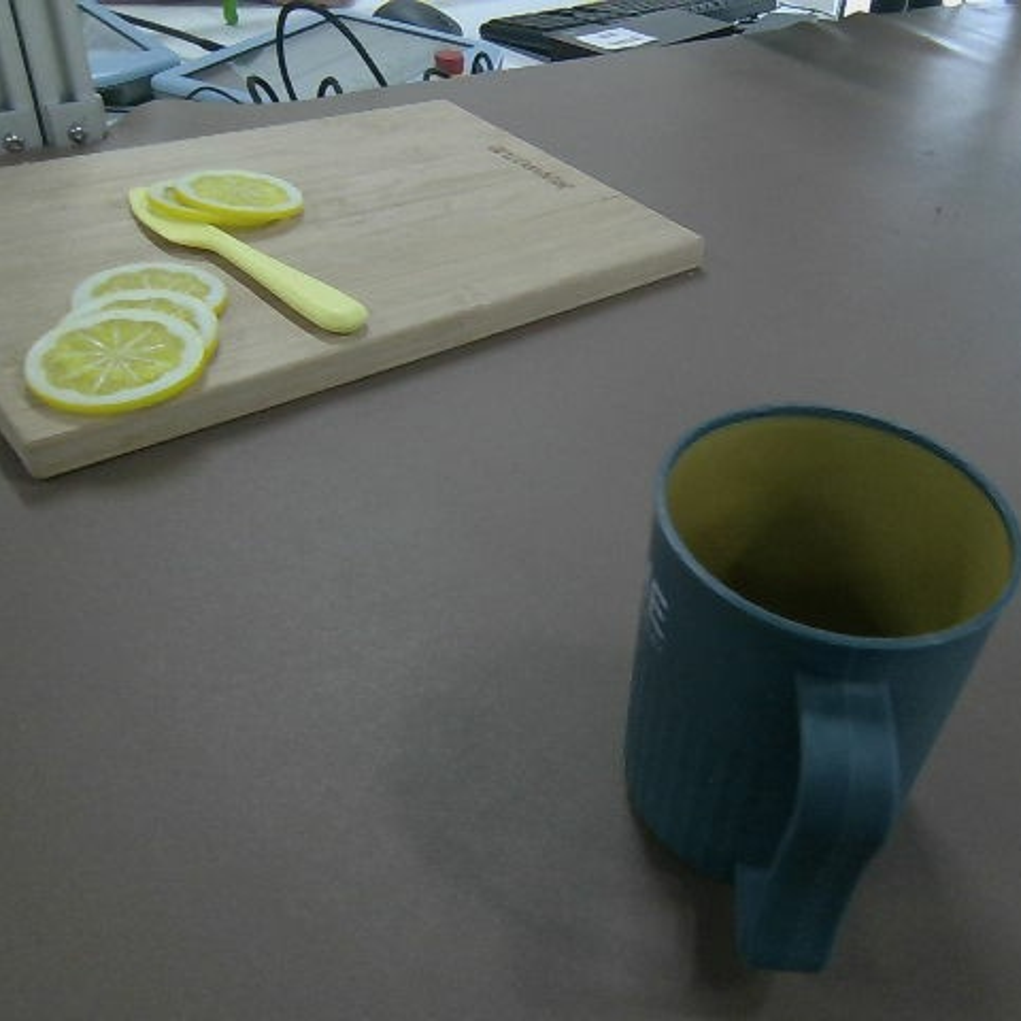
Can you tell whether the cup at pixel [837, 562] is broader than 4 cm?

yes

Report the longest visible dimension of the cup at pixel [837, 562].

The real-world length of the cup at pixel [837, 562] comes to approximately 11.9 cm.

